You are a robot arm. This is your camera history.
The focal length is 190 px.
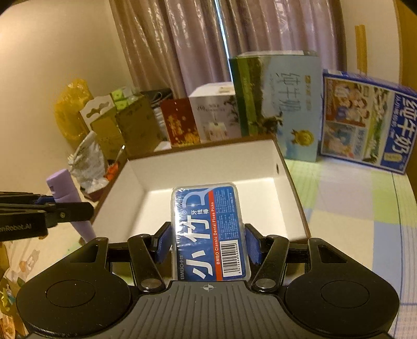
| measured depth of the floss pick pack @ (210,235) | 11.9 cm |
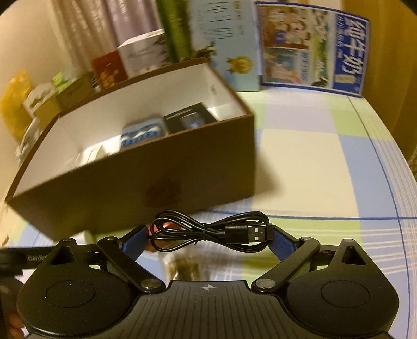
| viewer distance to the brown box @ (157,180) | 18.8 cm |
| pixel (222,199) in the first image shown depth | 13.2 cm |
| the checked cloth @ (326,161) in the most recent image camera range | 25.8 cm |
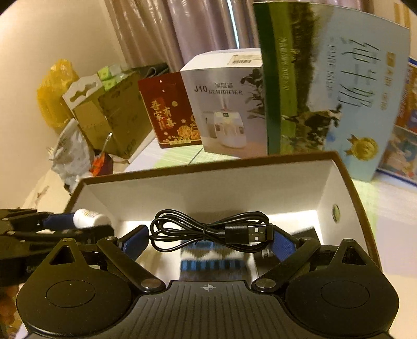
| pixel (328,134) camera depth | 24.3 cm |
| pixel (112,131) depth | 90.1 cm |
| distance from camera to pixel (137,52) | 128.1 cm |
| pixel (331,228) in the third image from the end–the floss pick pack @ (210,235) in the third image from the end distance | 30.8 cm |
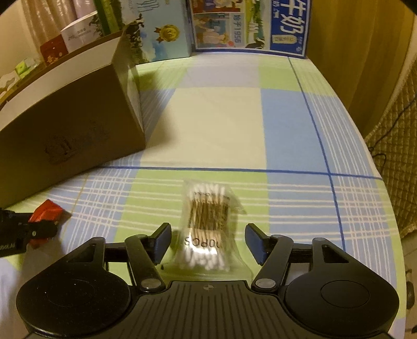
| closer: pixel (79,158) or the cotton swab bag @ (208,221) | the cotton swab bag @ (208,221) |
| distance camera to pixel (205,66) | 35.8 cm |
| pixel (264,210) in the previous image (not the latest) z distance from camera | 26.0 cm |
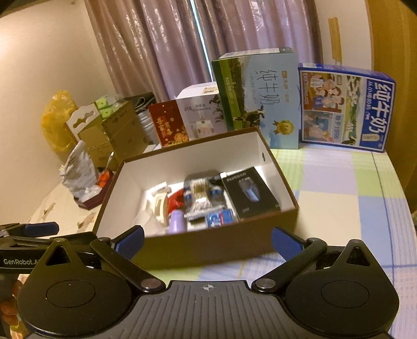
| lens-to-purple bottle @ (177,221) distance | 39.4 cm |
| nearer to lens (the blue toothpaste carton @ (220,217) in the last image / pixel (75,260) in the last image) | pixel (75,260) in the last image |
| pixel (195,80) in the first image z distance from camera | 138.6 cm |
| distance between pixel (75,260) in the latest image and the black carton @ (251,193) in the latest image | 34.7 cm |
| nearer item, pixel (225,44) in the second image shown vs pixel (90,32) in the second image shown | pixel (225,44) in the second image shown |
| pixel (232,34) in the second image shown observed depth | 32.9 cm |
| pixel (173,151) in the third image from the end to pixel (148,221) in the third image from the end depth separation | 11.3 cm |
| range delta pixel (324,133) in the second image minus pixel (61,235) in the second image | 6.9 cm |
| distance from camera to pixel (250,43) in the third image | 94.1 cm |
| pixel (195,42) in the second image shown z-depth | 35.5 cm |
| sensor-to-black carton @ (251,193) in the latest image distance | 37.8 cm |
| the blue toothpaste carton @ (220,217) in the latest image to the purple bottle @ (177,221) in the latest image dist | 9.1 cm |
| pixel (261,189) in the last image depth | 37.7 cm |
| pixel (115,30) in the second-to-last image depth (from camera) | 32.2 cm |
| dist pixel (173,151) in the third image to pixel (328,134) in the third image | 30.9 cm |
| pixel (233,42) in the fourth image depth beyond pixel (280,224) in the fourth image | 21.4 cm |
